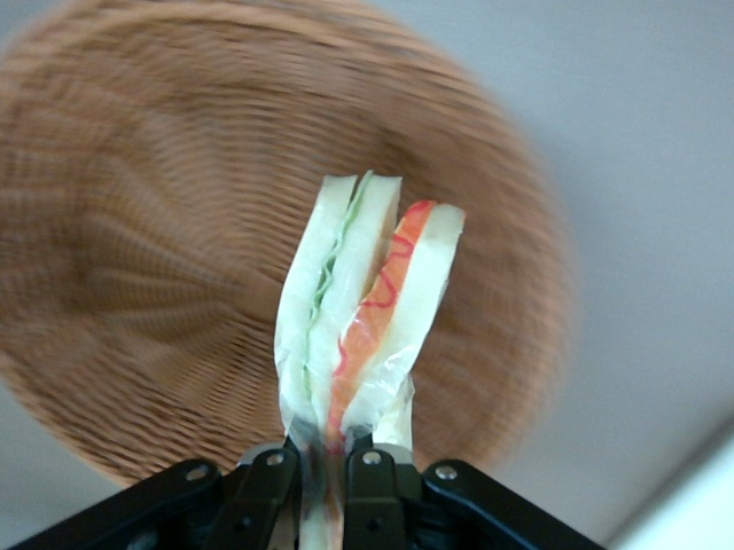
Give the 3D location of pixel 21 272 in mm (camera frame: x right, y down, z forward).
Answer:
(-185, -5, 235)

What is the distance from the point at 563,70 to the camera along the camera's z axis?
0.21 m

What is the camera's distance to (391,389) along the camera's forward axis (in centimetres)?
12.8

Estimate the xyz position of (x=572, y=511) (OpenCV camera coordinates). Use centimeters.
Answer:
(15.0, 17.0, 32.6)

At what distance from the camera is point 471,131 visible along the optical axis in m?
0.18

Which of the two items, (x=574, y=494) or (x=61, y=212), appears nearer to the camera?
(x=61, y=212)

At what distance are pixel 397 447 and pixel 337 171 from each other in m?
0.14

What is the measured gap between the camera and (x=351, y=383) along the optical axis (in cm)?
12.7

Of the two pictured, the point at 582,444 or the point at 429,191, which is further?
the point at 582,444

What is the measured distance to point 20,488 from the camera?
0.35m

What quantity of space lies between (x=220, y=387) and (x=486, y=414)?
0.17 m

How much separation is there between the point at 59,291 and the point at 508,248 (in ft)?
0.81

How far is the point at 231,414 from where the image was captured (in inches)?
11.47

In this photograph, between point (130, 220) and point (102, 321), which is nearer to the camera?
point (130, 220)

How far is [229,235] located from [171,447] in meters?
0.15

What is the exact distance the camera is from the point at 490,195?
0.20 meters

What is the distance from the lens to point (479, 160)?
188 millimetres

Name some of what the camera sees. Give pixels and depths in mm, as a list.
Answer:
- sandwich (361,311): 130 mm
